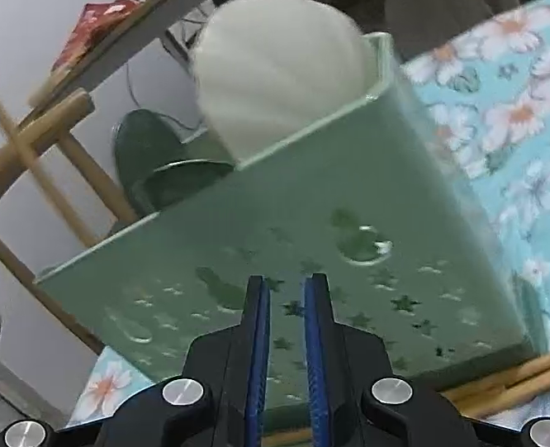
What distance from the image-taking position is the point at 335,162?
5.68 inches

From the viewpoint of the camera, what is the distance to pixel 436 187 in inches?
5.80

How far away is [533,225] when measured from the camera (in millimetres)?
237

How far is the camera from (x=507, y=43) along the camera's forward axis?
35.8 cm

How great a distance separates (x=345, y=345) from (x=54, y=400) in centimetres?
164.6

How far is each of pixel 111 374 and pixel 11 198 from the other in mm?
1355

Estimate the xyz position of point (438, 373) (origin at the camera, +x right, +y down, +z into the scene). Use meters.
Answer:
(0.068, 0.064, 0.200)

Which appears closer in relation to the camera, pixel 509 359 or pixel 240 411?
pixel 240 411

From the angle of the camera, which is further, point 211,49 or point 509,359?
point 509,359

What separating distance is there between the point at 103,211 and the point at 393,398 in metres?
1.817

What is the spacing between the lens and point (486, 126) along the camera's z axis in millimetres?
328

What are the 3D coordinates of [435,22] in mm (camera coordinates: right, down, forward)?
(380, -468, 1091)

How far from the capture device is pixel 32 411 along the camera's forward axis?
154.8cm

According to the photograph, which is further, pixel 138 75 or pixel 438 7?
pixel 138 75

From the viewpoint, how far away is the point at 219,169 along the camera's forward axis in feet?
0.505

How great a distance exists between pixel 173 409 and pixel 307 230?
0.095 meters

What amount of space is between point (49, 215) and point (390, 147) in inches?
66.23

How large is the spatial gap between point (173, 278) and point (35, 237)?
5.130 ft

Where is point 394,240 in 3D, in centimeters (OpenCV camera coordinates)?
(3.8, 0.6, 16.0)

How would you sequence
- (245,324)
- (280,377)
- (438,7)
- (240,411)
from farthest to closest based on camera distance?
1. (438,7)
2. (280,377)
3. (245,324)
4. (240,411)

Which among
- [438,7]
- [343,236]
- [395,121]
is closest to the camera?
[395,121]

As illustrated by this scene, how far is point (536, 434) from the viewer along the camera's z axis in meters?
0.067

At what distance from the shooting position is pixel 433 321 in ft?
0.598
